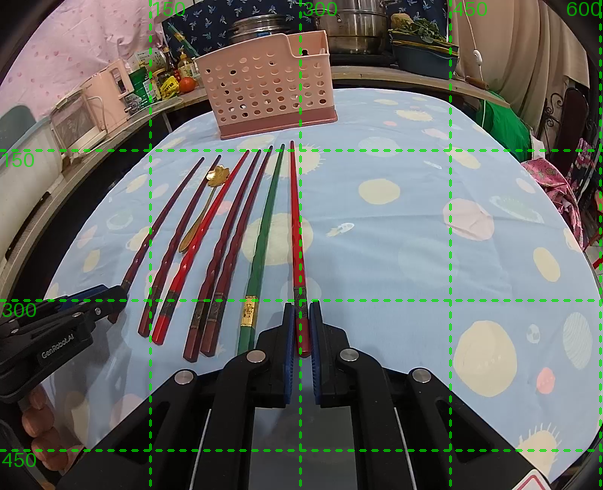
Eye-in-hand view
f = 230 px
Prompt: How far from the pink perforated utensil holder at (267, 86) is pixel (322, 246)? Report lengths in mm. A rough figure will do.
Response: 251 mm

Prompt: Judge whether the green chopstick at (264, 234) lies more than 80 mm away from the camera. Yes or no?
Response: yes

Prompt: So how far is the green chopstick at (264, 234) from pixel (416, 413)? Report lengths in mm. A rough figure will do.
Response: 148 mm

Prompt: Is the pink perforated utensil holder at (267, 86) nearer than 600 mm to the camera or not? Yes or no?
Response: yes

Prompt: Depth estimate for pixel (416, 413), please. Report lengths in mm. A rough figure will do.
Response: 50 mm

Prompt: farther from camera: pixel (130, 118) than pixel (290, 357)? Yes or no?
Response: yes

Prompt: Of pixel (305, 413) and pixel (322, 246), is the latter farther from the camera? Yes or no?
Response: yes

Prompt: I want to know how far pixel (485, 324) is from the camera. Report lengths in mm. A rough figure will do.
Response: 102 mm

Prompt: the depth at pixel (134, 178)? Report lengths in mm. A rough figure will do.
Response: 310 mm

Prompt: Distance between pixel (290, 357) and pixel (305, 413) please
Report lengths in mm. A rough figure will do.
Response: 42 mm

